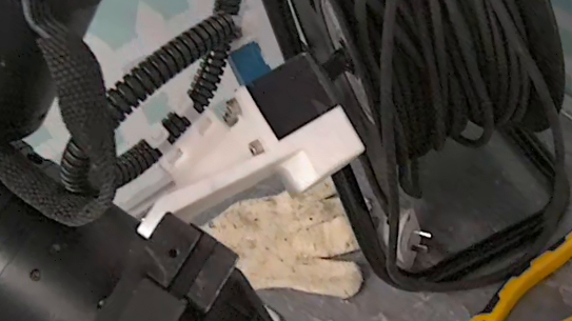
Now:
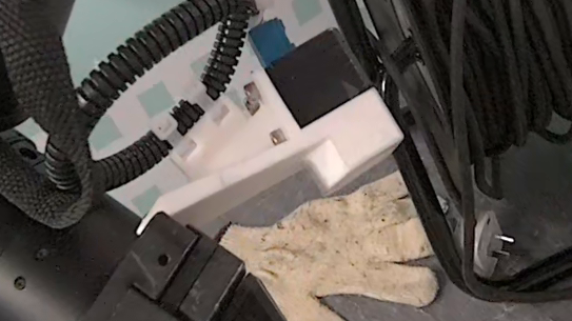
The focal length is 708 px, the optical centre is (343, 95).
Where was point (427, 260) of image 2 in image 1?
[352, 255]
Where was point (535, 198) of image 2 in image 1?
[450, 197]
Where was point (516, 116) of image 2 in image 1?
[436, 122]
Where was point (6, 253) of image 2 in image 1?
[22, 248]
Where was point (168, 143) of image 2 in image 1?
[158, 151]
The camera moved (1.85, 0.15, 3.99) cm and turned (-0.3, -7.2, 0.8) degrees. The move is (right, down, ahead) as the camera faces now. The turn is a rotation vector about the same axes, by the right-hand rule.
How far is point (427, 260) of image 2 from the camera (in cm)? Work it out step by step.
Same point in image 1: (352, 255)
Lens distortion: small, but non-square pixels can throw off triangulation
Depth ≈ 57.1 cm
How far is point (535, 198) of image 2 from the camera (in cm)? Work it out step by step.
Same point in image 1: (450, 197)
Lens distortion: small, but non-square pixels can throw off triangulation
Depth ≈ 58.1 cm
